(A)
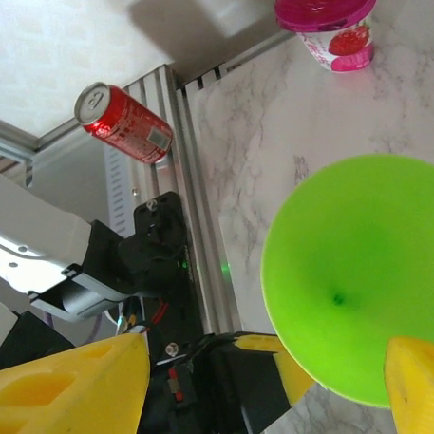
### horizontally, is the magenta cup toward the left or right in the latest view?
right

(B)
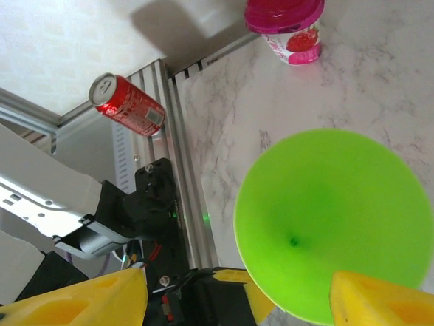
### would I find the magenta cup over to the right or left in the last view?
right

